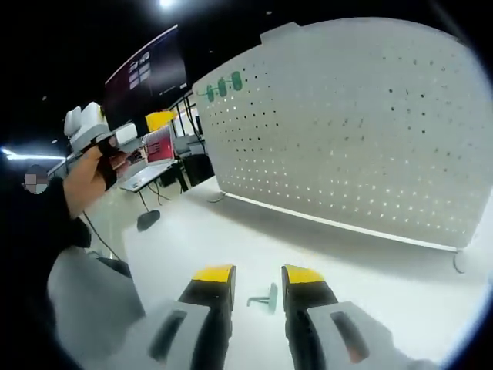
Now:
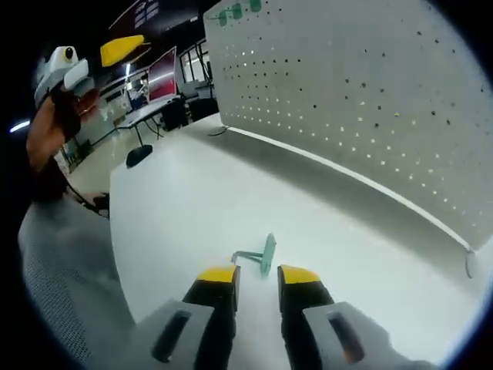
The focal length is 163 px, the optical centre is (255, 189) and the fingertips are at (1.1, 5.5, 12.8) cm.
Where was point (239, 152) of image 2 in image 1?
[239, 217]
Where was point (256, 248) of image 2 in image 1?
[263, 293]
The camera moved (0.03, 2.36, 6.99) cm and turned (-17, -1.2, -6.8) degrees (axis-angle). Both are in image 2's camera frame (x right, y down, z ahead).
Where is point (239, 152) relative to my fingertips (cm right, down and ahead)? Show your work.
Same point in image 1: (239, 217)
Lens distortion: too large to triangulate
Depth by eye ≈ 33.7 cm
Right of the camera ≈ -3.3 cm
Down from the camera ≈ -7.8 cm
From the fingertips = (right, down, depth) - fingertips = (-3.3, -7.8, 33.7) - (1.1, 5.5, 12.8) = (-4.4, -13.3, 20.9) cm
Is that point where the fingertips would close? no
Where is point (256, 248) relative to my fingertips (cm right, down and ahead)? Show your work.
Same point in image 1: (263, 293)
Lens distortion: too large to triangulate
Depth by eye ≈ 17.3 cm
Right of the camera ≈ 0.1 cm
Down from the camera ≈ 6.6 cm
From the fingertips = (right, down, depth) - fingertips = (0.1, 6.6, 17.3) - (1.1, 5.5, 12.8) = (-1.0, 1.1, 4.5) cm
Is that point where the fingertips would close? no
